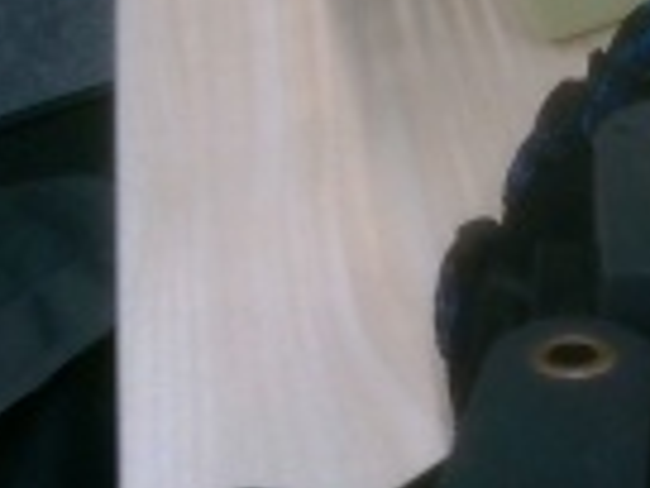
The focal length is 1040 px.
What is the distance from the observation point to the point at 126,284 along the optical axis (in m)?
0.24

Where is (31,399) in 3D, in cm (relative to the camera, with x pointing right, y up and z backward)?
(-7.9, -4.2, -33.1)

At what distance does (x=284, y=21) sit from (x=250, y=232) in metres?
0.06

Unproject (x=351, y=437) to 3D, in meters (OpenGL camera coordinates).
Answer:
(0.006, -0.035, -0.198)

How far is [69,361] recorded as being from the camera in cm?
33.6

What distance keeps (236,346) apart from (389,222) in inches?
1.50

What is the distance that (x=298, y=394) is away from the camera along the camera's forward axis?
207 millimetres

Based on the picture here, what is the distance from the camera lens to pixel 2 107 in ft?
4.30

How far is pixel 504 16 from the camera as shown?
235 millimetres

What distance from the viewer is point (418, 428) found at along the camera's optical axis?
193 millimetres

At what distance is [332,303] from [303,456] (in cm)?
3.0

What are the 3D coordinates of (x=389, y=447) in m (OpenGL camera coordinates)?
(0.012, -0.036, -0.194)

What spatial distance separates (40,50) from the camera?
1343 millimetres

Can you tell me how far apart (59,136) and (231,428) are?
33.0cm

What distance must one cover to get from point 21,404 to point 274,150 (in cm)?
13.2

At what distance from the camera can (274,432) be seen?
0.672ft

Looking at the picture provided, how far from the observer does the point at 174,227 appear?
9.44 inches
